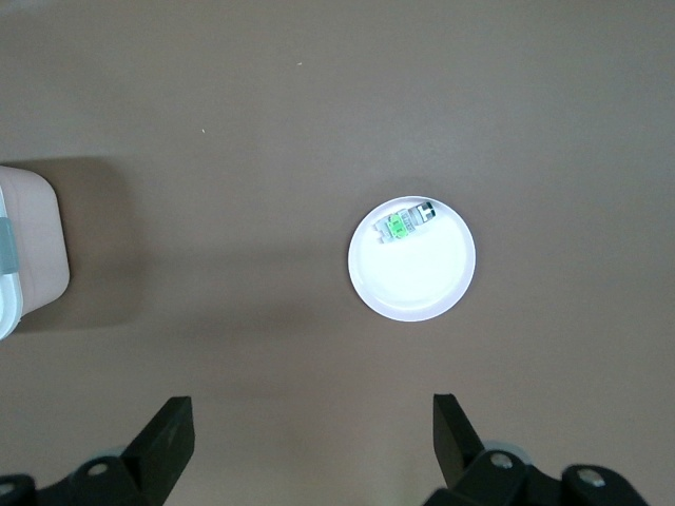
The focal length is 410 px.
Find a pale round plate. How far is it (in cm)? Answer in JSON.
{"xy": [411, 278], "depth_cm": 61.1}
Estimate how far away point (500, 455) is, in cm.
10.5
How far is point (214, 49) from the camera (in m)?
0.569
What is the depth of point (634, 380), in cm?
63.1
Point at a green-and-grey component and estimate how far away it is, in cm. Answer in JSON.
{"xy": [397, 226], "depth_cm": 57.1}
